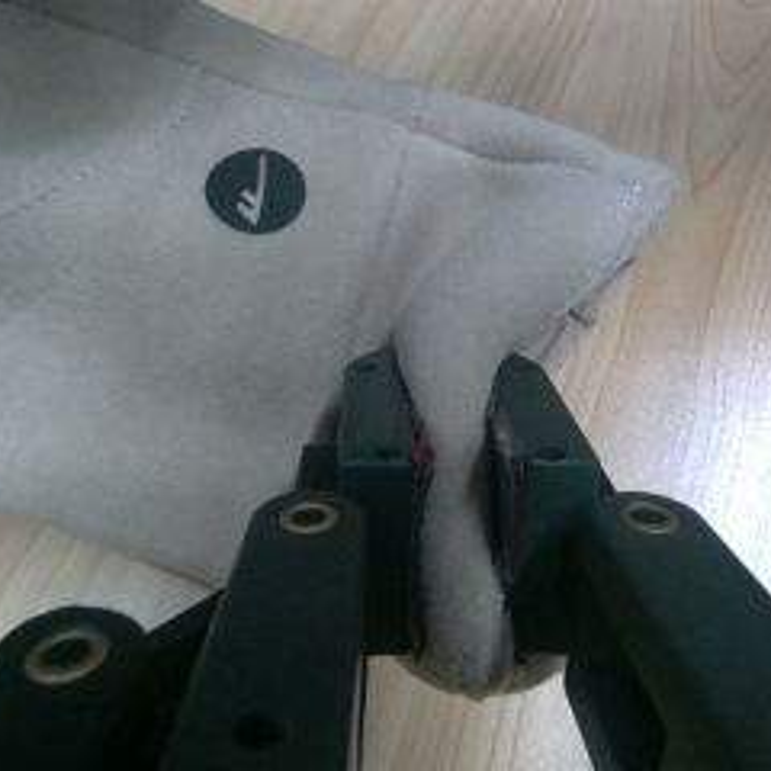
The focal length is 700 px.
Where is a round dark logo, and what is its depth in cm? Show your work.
Pixel: (255, 184)
Endpoints: (207, 191), (303, 191)
Apparent span = 303 - 207 = 96 px
Real span: about 2.1 cm
Depth = focal length * real span / apparent span = 700 * 2.1 / 96 = 15.3 cm
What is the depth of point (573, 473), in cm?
7.6
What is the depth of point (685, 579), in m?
0.063
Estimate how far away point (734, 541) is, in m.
0.153
